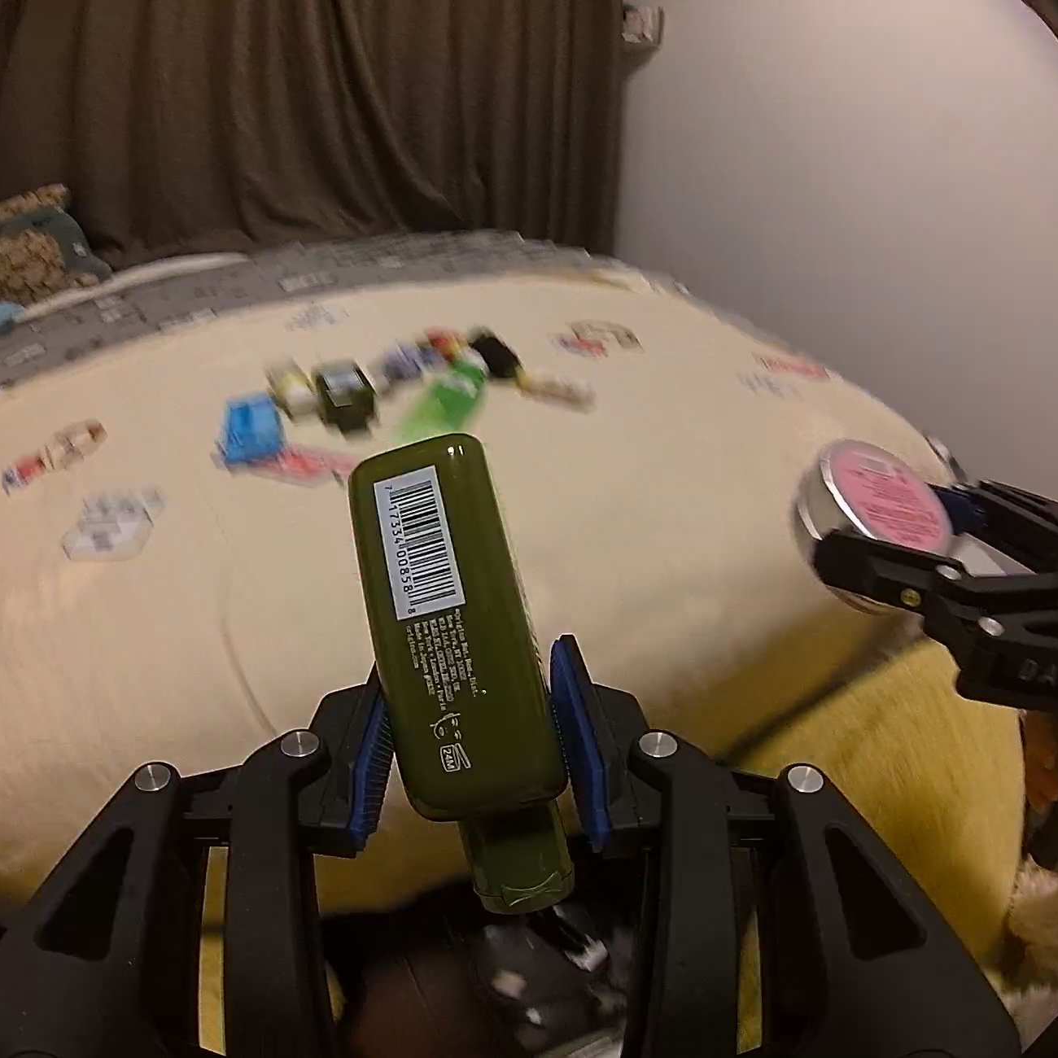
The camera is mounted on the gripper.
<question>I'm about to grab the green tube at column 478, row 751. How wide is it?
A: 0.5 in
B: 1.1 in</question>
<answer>B</answer>
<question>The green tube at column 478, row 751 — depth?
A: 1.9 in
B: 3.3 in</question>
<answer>B</answer>
